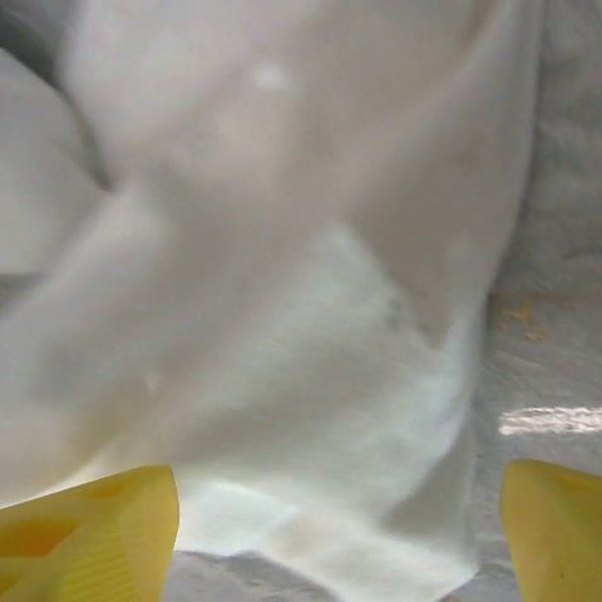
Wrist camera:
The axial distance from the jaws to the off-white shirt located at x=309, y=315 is 1.3 inches.
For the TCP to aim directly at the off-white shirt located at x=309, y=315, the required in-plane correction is 0.3 inches to the left and 0.8 inches up.
